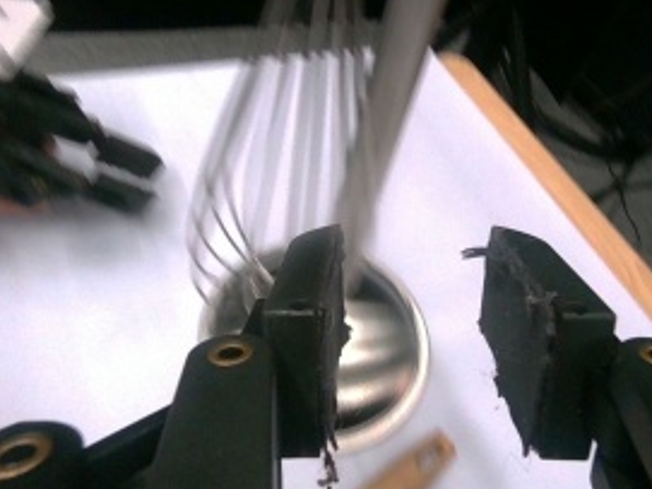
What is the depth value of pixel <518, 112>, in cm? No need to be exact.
140 centimetres

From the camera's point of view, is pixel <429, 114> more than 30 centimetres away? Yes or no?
yes

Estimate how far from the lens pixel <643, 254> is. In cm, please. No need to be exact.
136 centimetres

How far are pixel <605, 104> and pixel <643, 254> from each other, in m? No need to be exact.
0.48 metres

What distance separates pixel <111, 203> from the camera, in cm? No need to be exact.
33 centimetres

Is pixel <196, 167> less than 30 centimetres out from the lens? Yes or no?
no

